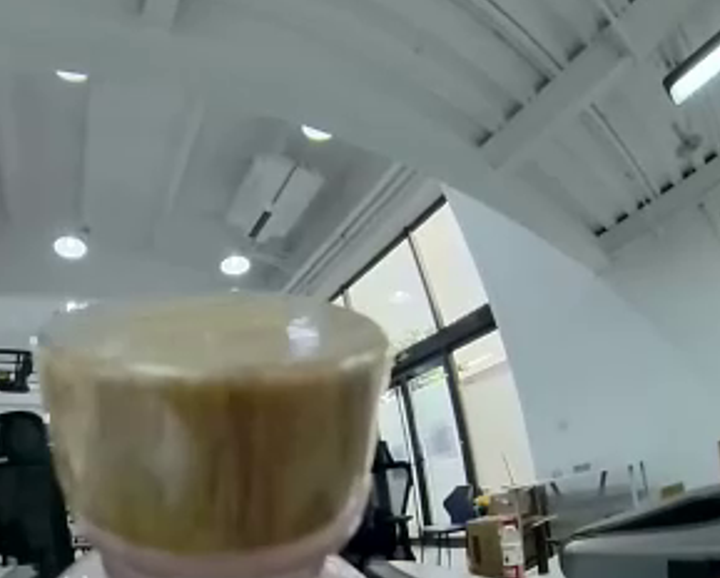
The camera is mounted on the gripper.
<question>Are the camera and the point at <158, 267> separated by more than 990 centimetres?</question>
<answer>No.</answer>
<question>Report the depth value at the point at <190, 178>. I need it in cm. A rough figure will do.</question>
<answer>570</answer>
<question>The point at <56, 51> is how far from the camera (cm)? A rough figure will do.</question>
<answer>101</answer>
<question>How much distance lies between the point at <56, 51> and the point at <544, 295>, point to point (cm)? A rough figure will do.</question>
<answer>415</answer>
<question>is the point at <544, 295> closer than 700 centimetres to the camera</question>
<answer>Yes.</answer>
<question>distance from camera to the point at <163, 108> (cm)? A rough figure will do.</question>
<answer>470</answer>
